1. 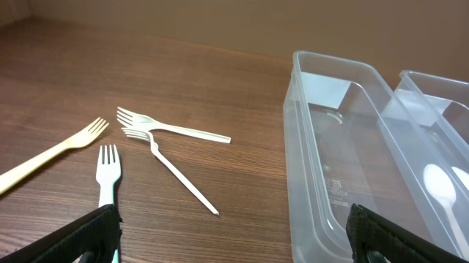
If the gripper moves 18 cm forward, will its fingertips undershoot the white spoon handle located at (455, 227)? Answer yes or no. No
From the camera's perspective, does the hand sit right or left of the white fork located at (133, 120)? Right
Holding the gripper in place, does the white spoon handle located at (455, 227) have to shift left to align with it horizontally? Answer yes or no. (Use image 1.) Yes
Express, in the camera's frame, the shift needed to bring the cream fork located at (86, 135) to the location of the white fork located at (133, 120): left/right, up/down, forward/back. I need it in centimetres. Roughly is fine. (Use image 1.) 5 cm right, 2 cm up and 4 cm forward
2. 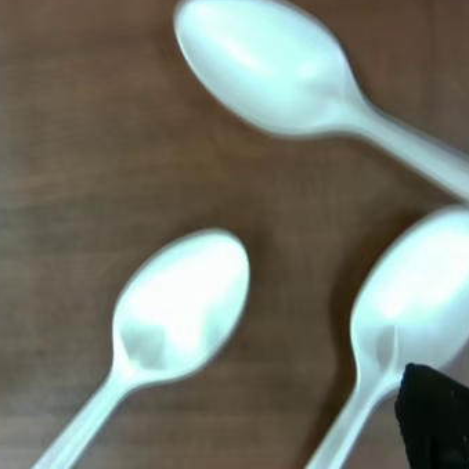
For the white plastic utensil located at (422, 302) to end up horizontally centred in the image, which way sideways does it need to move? Left
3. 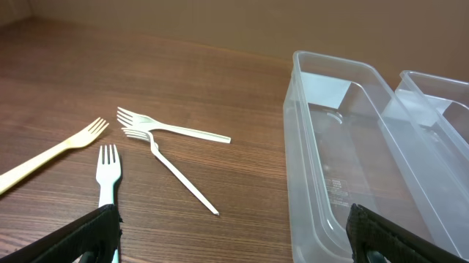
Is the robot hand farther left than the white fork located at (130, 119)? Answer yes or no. No
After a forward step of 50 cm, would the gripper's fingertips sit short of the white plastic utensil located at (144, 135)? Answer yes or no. No
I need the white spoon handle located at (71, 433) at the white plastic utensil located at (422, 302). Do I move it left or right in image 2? Right
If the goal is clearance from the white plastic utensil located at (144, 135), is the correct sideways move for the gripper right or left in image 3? Right
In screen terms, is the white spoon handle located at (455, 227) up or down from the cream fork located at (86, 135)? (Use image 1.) Down
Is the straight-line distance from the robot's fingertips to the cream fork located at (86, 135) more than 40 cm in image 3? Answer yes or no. No
